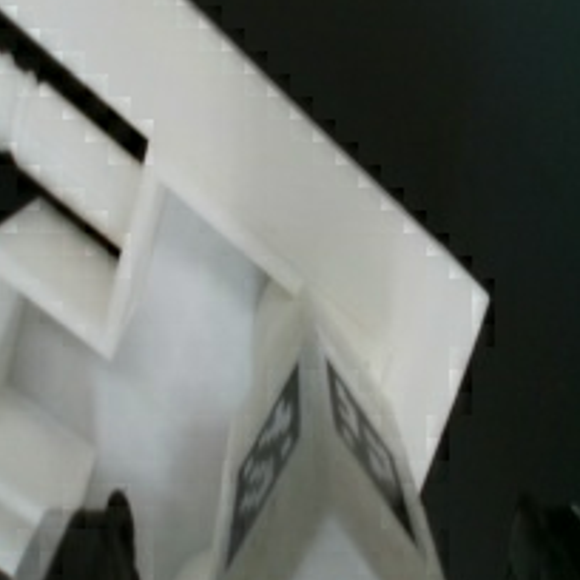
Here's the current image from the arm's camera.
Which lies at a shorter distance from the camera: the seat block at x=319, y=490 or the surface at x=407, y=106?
The seat block at x=319, y=490

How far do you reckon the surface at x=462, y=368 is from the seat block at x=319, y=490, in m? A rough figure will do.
0.08 m

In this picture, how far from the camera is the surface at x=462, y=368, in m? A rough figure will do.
0.13 m

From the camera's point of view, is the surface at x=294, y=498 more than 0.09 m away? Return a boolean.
False

